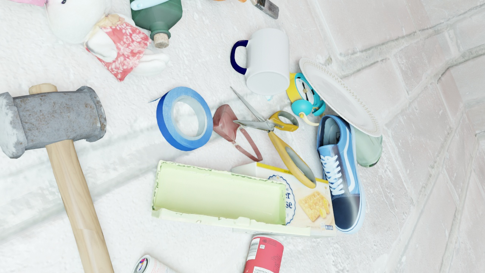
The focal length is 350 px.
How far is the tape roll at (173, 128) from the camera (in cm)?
50.8
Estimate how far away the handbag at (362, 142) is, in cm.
86.1
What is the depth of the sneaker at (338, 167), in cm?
69.6
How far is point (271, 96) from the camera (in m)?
0.717
